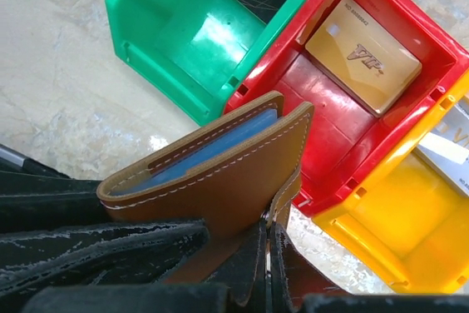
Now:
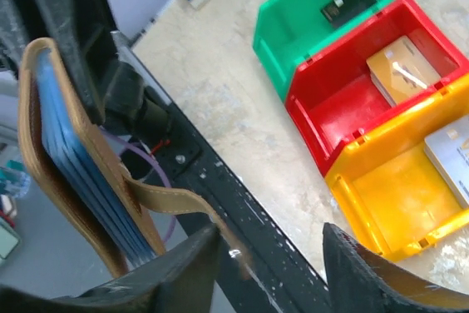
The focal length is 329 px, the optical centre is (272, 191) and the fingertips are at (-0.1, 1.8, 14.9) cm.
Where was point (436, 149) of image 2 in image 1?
[429, 151]
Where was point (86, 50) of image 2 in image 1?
out of view
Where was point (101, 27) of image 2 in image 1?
out of view
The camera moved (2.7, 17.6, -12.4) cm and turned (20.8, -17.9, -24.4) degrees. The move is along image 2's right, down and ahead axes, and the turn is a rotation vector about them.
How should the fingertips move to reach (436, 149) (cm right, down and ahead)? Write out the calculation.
Match in image 1: (429, 151)
Lens distortion: small
Corrected for the turn = (429, 151) rotated by (-20.8, 17.9, 24.4) degrees = (573, 395)
Disparity in y = 395 - 149 = 246 px
Pixels from centre = 395 - 191 = 204 px
Depth = (focal length · move down - pixels from centre · move ahead) / disparity = (329 · 17.6 - 204 · (-12.4)) / 246 = (5790.4 - (-2529.6)) / 246 = 8320 / 246 = 33.8 cm
Right of the camera ≈ 17.0 cm
Down from the camera ≈ -4.4 cm
From the fingertips = (right, down, depth) - fingertips = (17.0, -4.4, 33.8) - (-0.1, 1.8, 14.9) = (17.1, -6.2, 18.9) cm
Is that point where the fingertips would close? no
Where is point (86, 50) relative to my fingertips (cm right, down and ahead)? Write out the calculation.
Match in image 1: out of view, so can't triangulate
Depth by eye ≈ 16.2 cm
Right of the camera ≈ -9.3 cm
Down from the camera ≈ -7.1 cm
From the fingertips = (right, down, depth) - fingertips = (-9.3, -7.1, 16.2) - (-0.1, 1.8, 14.9) = (-9.2, -8.9, 1.3) cm
Is that point where the fingertips would close? no
